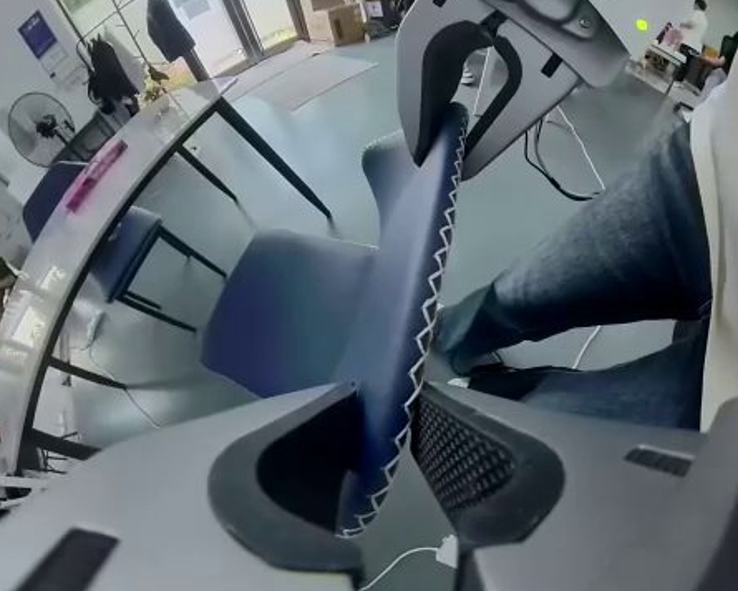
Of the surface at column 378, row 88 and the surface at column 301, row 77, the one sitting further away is the surface at column 301, row 77.
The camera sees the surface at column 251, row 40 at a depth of 215.2 cm.
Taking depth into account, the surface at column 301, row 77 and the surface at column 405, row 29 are 281.9 cm apart.
